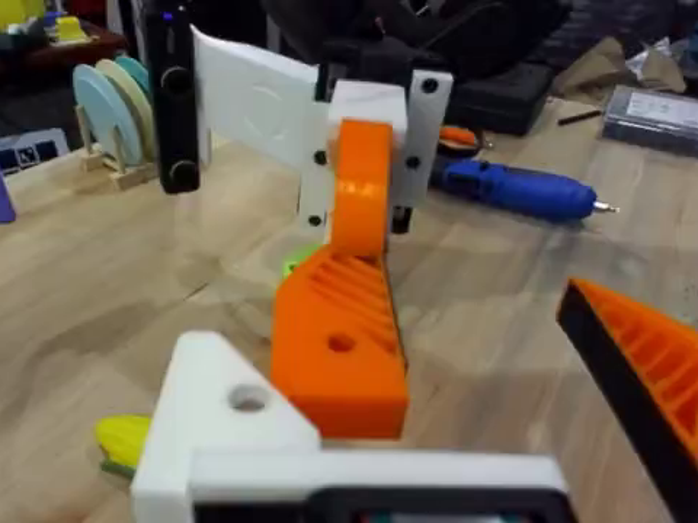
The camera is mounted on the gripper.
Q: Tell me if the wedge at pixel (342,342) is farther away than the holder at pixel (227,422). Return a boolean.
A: True
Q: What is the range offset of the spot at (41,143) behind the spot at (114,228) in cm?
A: The gap is 92.8 centimetres.
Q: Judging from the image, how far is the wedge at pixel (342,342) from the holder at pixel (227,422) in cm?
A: The distance is about 5.0 centimetres.
